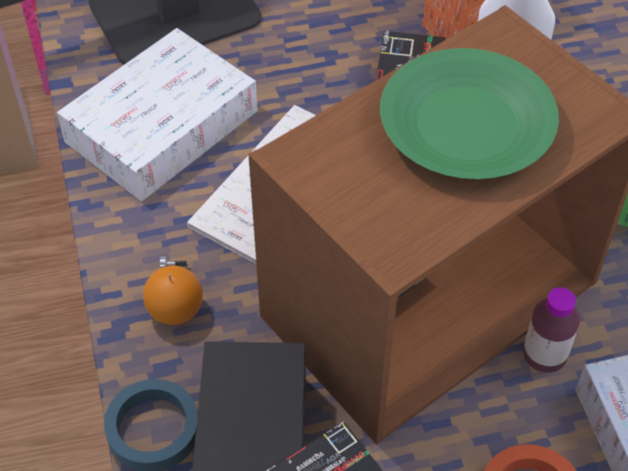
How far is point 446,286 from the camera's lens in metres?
1.37

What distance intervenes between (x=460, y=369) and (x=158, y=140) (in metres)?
0.48

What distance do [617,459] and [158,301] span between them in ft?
1.75

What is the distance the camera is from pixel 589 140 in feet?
3.71

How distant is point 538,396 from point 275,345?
0.31m

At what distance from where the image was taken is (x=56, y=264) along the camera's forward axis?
2.47 meters

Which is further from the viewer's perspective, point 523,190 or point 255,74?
point 255,74

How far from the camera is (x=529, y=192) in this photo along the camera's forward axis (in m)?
1.09

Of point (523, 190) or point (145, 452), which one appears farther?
point (145, 452)

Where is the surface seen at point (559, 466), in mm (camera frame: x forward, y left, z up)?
(1210, -260, -245)

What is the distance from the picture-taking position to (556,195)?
1340 millimetres

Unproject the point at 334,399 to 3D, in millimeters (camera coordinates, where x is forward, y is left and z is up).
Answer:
(1286, -23, -186)

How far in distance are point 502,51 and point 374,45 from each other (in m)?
0.45

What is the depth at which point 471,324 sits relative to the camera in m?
1.33

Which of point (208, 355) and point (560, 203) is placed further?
point (560, 203)

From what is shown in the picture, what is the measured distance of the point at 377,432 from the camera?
4.034ft

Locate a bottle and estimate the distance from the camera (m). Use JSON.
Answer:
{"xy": [552, 331], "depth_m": 1.243}

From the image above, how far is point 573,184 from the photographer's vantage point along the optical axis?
130.2 cm
